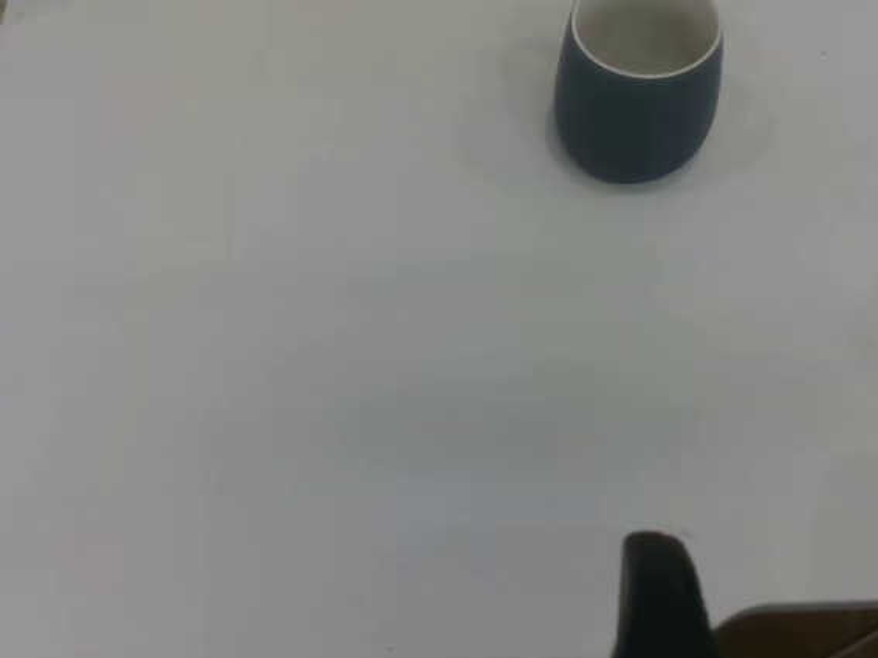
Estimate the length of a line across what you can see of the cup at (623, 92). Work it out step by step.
Physical span ≈ 8.8 cm
Opposite edges: (555, 92), (717, 92)
Span in the image = 717 − 555 = 162 px
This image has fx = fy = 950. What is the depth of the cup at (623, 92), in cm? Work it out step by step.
Depth = focal length × physical span / span in the image = 950 × 8.8 / 162 = 51.6 cm
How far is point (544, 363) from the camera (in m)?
0.51
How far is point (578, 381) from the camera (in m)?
0.50
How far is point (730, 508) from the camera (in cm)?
47.1
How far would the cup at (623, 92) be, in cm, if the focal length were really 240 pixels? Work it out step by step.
Depth = focal length × physical span / span in the image = 240 × 8.8 / 162 = 13.0 cm
